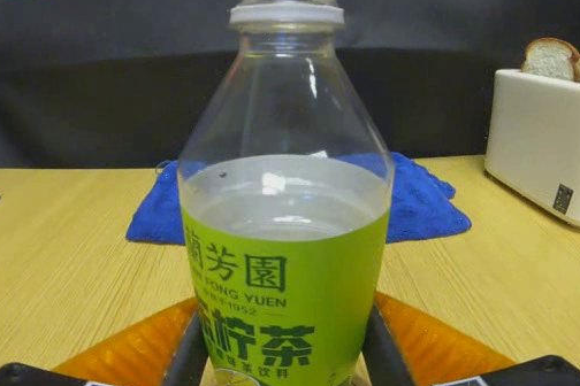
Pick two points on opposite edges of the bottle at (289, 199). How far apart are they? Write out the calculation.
True size ≈ 5.3 cm
Endpoints: (180, 199), (390, 199)
Apparent size = 390 - 180 = 210 px
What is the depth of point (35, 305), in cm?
19.6
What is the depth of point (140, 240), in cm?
29.7
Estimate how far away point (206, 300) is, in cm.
9.2
